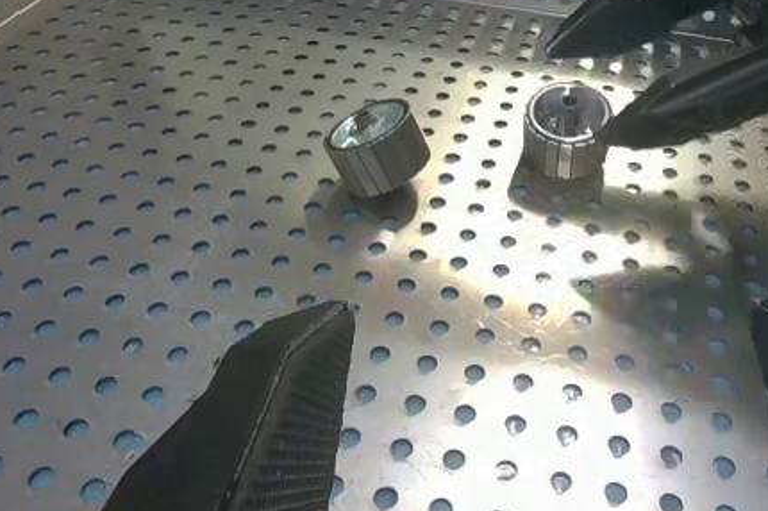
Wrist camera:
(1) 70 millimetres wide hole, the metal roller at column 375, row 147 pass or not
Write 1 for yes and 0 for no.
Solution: 1
